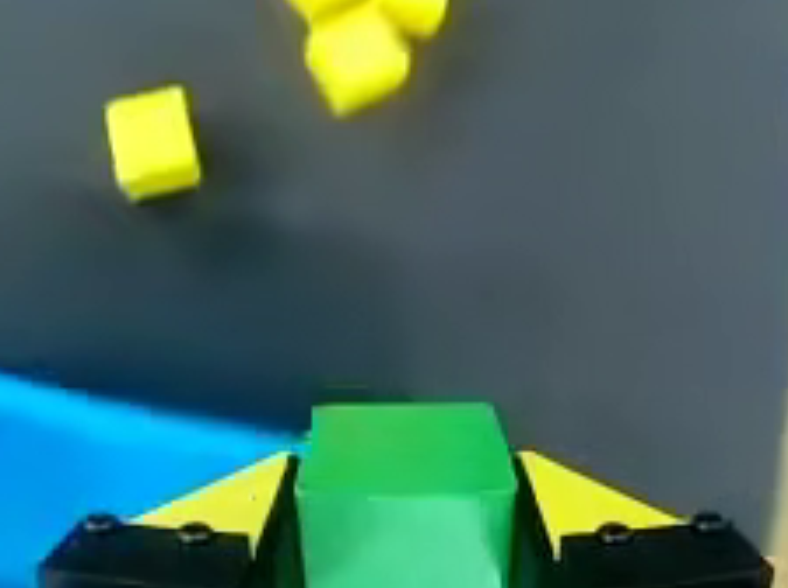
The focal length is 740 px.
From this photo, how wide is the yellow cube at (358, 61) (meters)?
approximately 0.037 meters

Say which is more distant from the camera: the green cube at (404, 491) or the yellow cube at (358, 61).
the yellow cube

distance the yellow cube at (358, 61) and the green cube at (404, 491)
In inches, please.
approximately 8.0 inches

